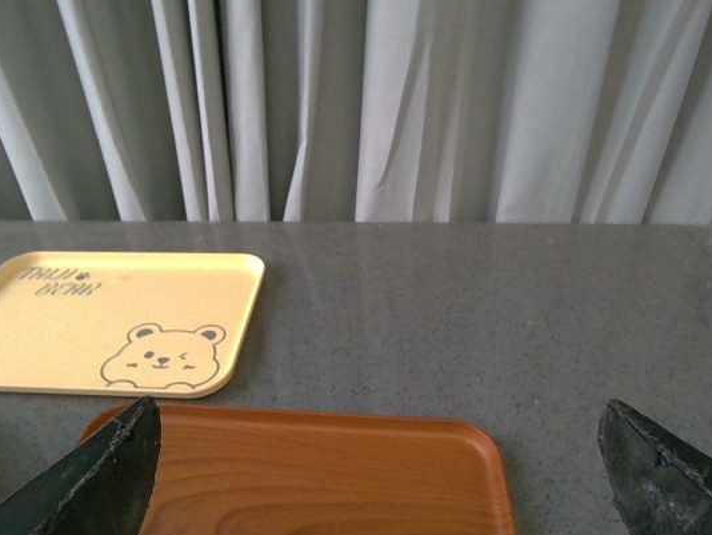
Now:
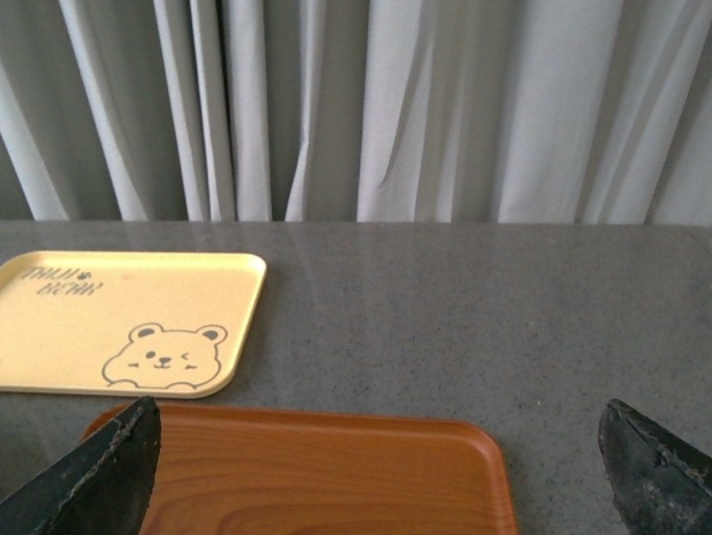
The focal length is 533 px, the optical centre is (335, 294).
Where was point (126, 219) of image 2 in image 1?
[124, 219]
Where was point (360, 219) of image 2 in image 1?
[358, 219]
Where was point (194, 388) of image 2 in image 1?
[192, 388]
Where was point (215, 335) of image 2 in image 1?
[213, 335]
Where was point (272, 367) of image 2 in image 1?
[271, 367]
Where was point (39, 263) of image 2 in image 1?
[37, 263]
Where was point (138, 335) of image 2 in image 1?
[136, 335]
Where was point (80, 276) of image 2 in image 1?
[78, 277]
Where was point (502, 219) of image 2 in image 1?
[499, 219]
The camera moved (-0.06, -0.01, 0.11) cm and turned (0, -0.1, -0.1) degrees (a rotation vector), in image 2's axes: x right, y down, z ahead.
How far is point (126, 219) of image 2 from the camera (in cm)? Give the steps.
Match in image 1: (124, 219)
Lens distortion: small
Corrected for the turn = (124, 219) rotated by (0, 0.1, 0.1) degrees = (125, 219)
Disparity in x = 125 − 126 = -1 px, too small to triangulate
Estimated depth ≈ 73.7 cm
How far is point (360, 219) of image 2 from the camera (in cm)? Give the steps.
Match in image 1: (358, 219)
Lens distortion: small
Corrected for the turn = (358, 219) rotated by (0, 0.1, 0.1) degrees = (359, 219)
Disparity in x = 359 − 360 = -1 px, too small to triangulate
Estimated depth ≈ 70.8 cm
